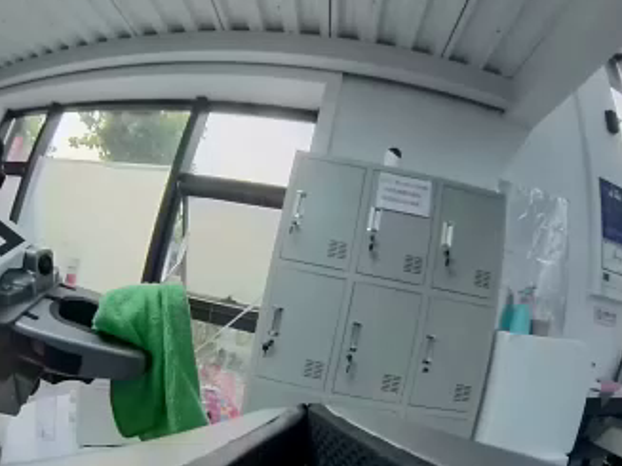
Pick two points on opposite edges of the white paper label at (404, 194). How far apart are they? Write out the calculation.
Real size: about 21.9 cm
Edge pixels: (377, 190), (430, 199)
Size in pixels = sqrt((430 - 377)^2 + (199 - 190)^2) = 54 px
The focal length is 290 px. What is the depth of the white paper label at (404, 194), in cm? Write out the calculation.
Depth = focal length * real size / size in pixels = 290 * 21.9 / 54 = 117.6 cm
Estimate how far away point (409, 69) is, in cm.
153.4
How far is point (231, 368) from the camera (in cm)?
181.5
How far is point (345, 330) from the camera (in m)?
1.053
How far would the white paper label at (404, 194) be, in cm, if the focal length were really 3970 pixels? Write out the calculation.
Depth = focal length * real size / size in pixels = 3970 * 21.9 / 54 = 1610.1 cm
